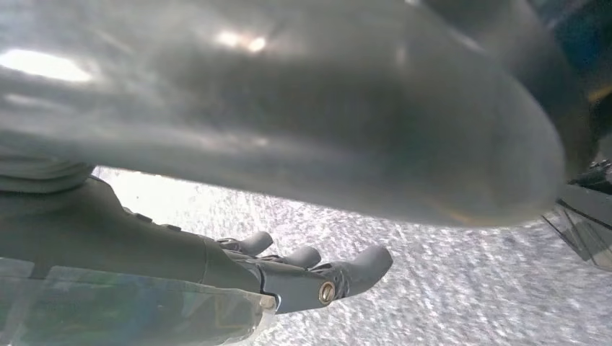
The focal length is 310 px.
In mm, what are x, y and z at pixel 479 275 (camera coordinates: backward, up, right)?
(-520, -168, 295)

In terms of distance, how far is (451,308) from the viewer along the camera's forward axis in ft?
1.742

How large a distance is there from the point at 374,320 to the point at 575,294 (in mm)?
323

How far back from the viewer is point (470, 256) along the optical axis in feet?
1.766

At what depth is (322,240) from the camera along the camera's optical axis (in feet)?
2.477

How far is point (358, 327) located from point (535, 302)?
0.312m

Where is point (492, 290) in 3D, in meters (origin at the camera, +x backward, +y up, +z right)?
(-0.502, -0.186, 0.306)

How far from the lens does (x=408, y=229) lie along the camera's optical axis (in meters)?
0.625

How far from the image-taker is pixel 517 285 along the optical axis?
0.484 m

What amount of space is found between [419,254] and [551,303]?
0.205m

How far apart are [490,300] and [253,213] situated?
2.127 feet

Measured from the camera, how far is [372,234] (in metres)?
0.672

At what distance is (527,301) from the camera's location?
470 mm

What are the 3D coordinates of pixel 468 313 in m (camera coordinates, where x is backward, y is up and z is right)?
(-0.513, -0.228, 0.272)

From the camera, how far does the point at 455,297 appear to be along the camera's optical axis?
53.2cm

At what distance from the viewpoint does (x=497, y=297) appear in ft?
1.622
